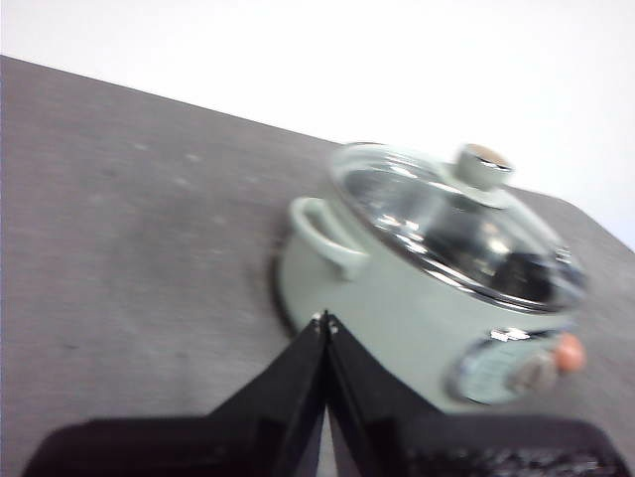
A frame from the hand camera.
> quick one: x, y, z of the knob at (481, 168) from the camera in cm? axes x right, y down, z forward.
(12.1, -5.4, 34.8)
